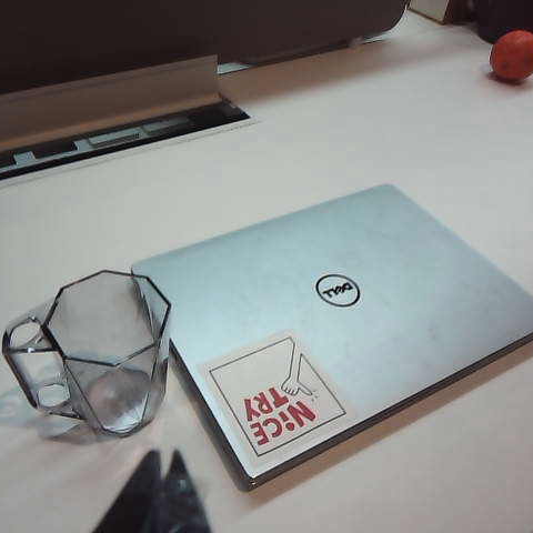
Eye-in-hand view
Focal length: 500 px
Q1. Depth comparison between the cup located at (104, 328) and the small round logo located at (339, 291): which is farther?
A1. The small round logo.

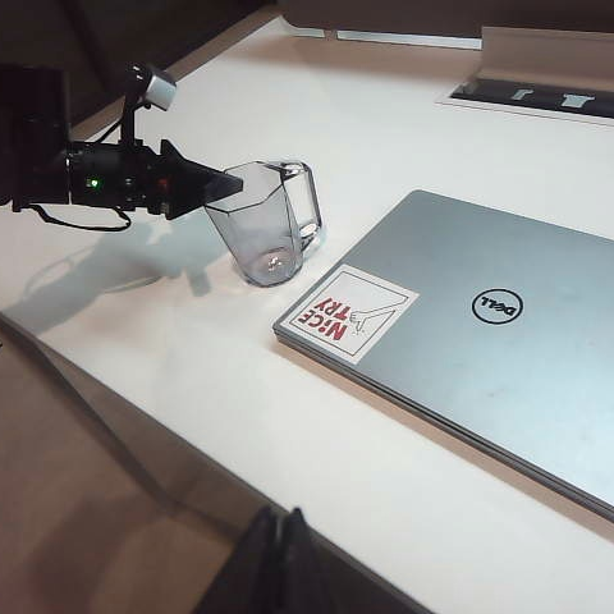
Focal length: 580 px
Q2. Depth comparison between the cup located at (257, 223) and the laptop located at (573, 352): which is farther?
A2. The cup.

